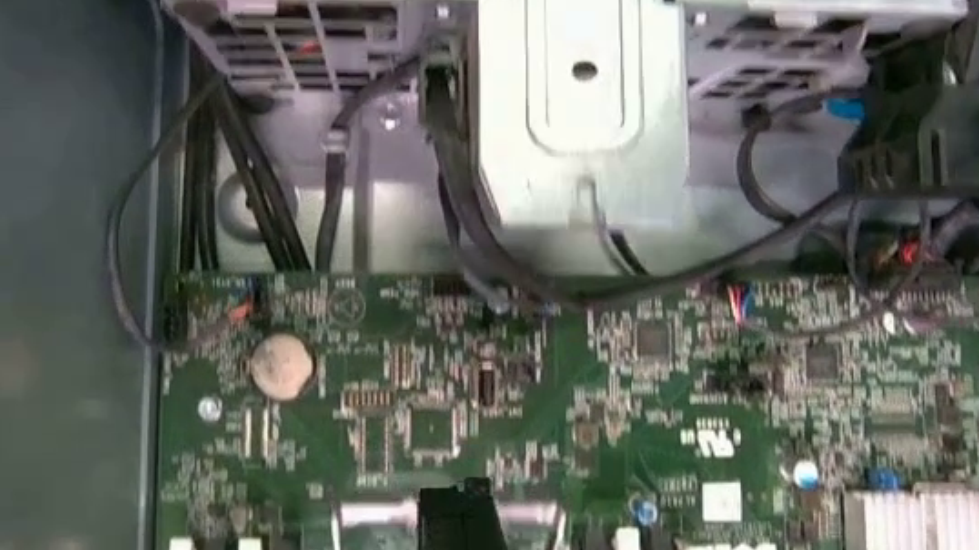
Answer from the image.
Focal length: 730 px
How far should the coin battery at (279,361) move left/right, up/down and forward/back, in the camera's frame, to reach where the metal drive cage at (585,51) is? Round it.

8 cm right; 8 cm up; 7 cm back.

is the coin battery too wide for a gripper opening of 4 cm?

No.

